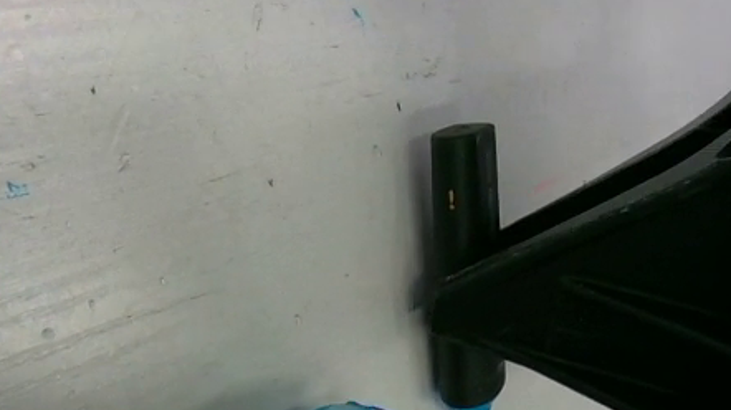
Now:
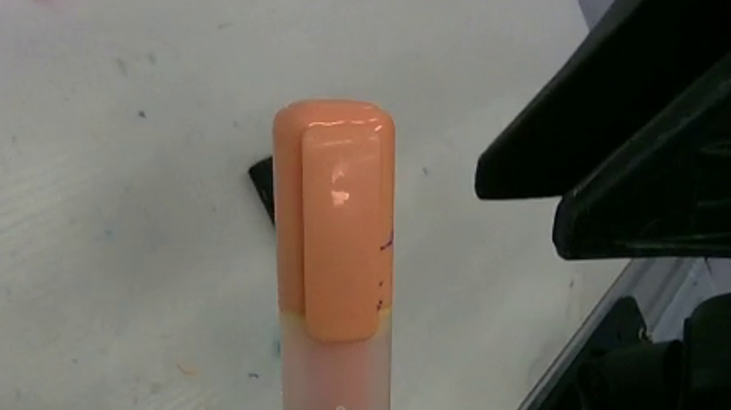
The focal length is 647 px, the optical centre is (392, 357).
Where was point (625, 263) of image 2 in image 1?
hidden
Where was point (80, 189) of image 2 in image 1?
out of view
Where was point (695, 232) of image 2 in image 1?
moved
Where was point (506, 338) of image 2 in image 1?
out of view
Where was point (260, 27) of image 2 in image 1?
out of view
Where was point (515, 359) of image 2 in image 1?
out of view
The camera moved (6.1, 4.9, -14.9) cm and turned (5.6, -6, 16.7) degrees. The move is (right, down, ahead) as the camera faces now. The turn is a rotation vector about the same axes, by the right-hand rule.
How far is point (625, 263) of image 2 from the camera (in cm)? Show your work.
Same point in image 1: hidden, so can't triangulate
Depth ≈ 57.5 cm
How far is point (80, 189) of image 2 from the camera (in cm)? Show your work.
Same point in image 1: out of view, so can't triangulate
Depth ≈ 24.9 cm
